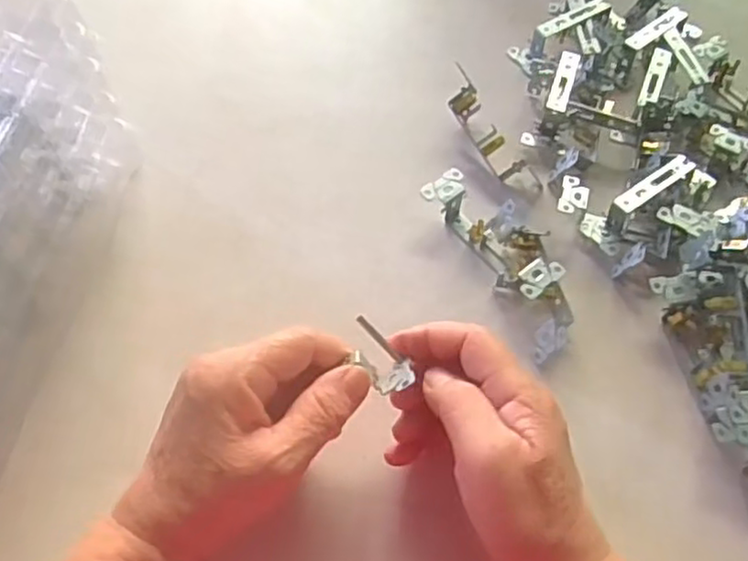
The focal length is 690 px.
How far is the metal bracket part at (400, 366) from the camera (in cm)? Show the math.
Endpoints: (355, 319), (415, 377)
Physical span ≈ 4.4 cm
Span in pixels = √((415 − 355)² + (377 − 319)²) = 83 px
Distance from the camera = focal length × physical span / span in pixels = 690 × 4.4 / 83 = 36.6 cm
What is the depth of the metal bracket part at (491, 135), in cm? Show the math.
Endpoints: (454, 64), (543, 191)
Physical span ≈ 11.2 cm
Span in pixels = √((543 − 454)² + (191 − 64)²) = 155 px
Distance from the camera = focal length × physical span / span in pixels = 690 × 11.2 / 155 = 49.9 cm
